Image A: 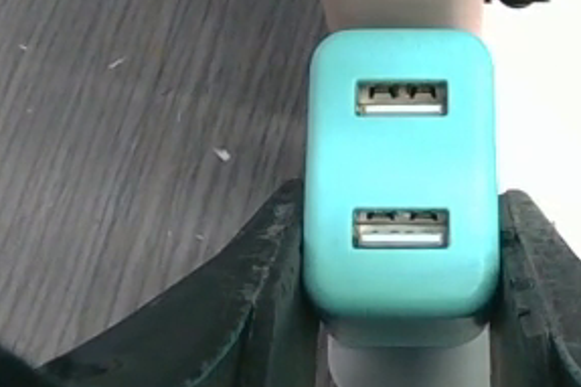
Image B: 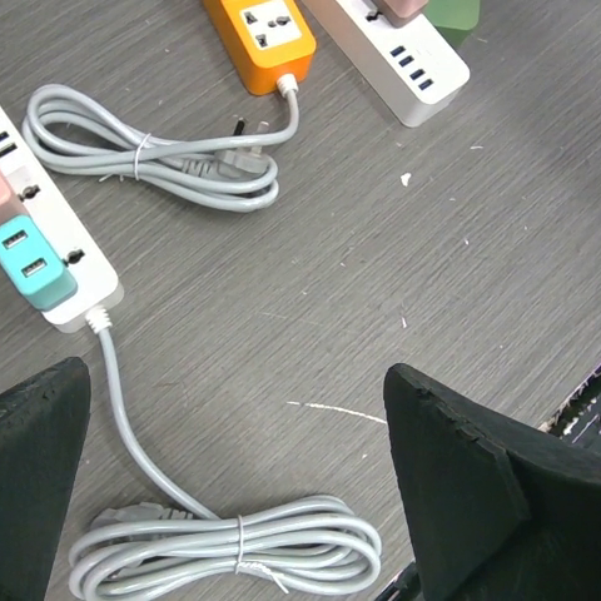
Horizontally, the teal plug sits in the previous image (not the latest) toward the right.
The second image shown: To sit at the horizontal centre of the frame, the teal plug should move right.
